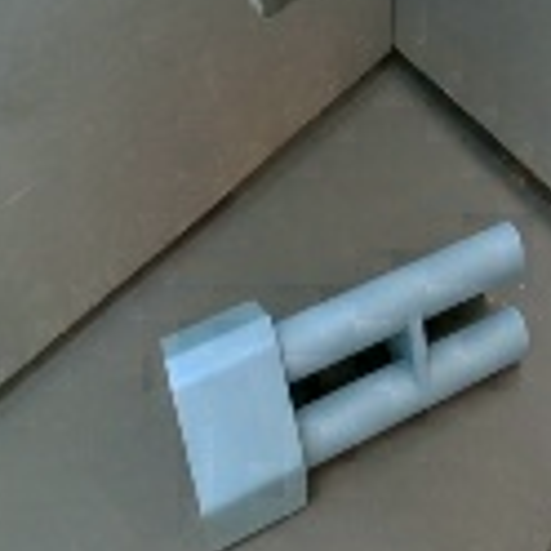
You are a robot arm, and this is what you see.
quick q: pixel (x=348, y=108) under 0.6m from the cam? Answer yes or no. yes
What distance separates pixel (x=237, y=211) from the camera in metres? Round it. around 0.37m
Say how far pixel (x=237, y=211) is from pixel (x=348, y=108). Give it in metres. Round it. around 0.08m
